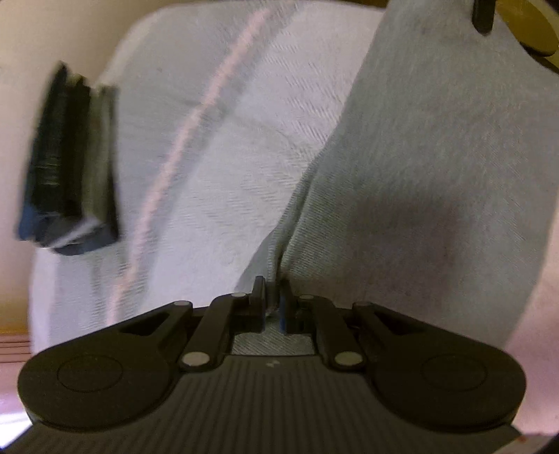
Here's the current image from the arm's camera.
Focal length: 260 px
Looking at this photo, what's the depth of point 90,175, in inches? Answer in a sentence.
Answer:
From where the picture was taken, point 90,175 is about 14.3 in away.
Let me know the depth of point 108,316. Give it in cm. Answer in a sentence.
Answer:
The range from the camera to point 108,316 is 37.2 cm.
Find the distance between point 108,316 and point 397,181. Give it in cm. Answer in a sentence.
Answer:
The vector from point 108,316 to point 397,181 has a length of 47.5 cm.
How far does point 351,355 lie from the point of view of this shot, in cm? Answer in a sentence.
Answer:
Measured from the camera, point 351,355 is 6.4 cm away.
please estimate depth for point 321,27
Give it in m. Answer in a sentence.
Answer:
Point 321,27 sits 0.239 m from the camera.
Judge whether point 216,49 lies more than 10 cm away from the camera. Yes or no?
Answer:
yes
